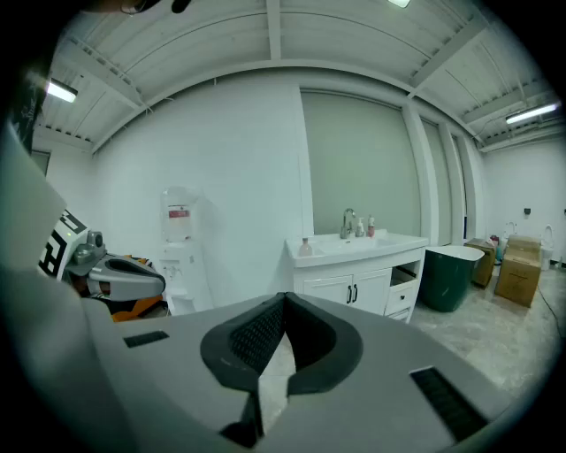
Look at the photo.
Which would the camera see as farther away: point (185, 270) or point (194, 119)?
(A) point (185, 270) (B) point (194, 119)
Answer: (B) point (194, 119)
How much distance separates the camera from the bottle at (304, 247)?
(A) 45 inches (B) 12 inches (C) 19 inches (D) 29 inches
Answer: (D) 29 inches
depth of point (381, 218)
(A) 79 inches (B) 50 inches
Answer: (B) 50 inches
